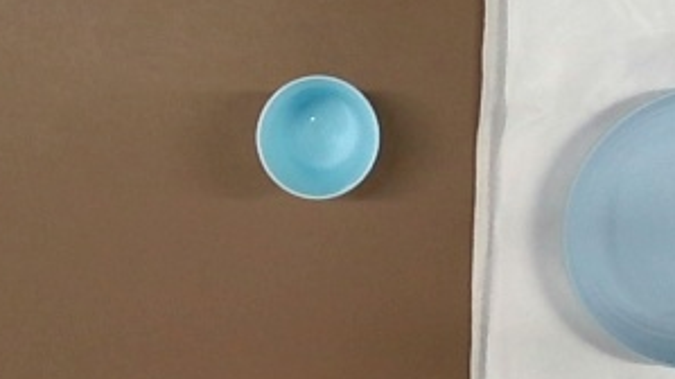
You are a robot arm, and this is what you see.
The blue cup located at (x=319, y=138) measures 3.2 in across.
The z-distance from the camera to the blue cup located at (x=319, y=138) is 23.9 in.
